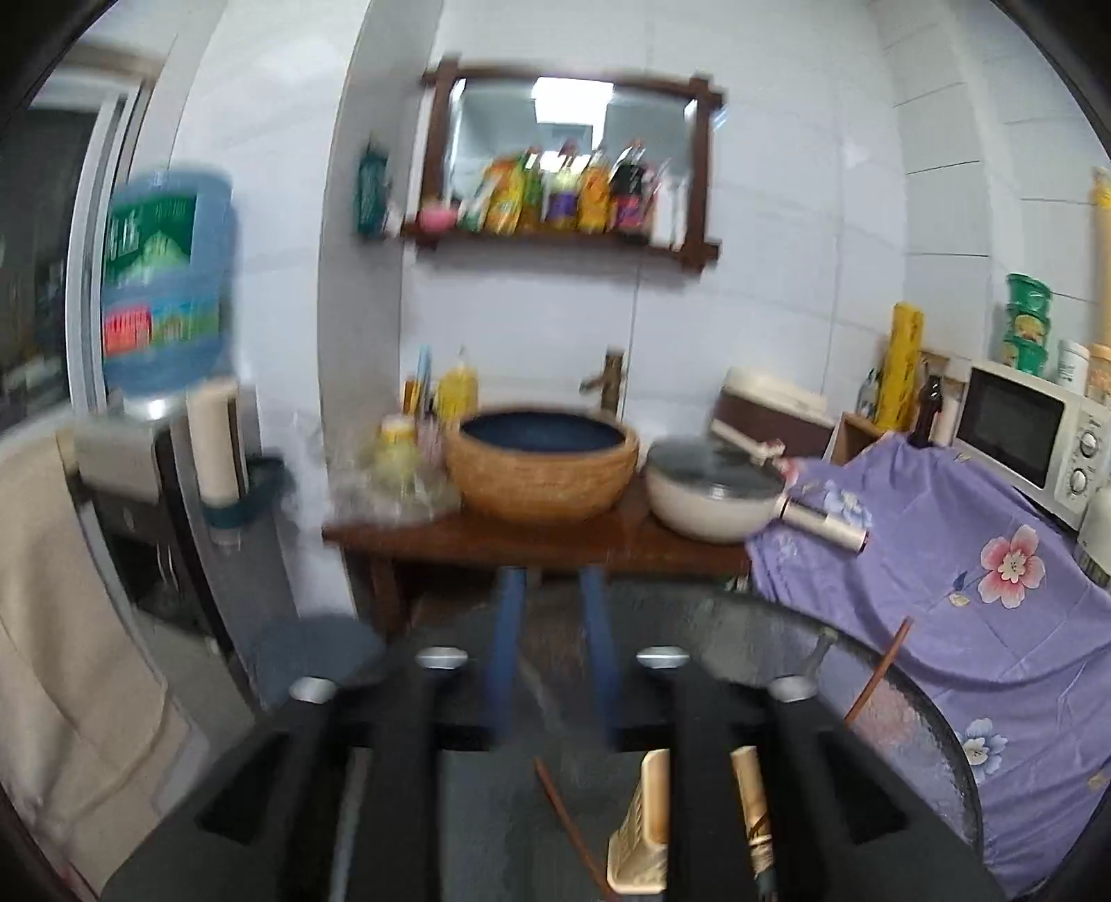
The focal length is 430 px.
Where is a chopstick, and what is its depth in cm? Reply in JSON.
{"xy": [879, 674], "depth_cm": 19.9}
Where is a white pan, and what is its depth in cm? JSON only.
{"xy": [716, 497], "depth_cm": 68.5}
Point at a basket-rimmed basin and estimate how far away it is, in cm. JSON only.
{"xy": [542, 462], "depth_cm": 68.5}
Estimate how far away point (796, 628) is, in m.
0.53
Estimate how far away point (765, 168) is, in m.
0.83
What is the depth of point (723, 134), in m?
0.81
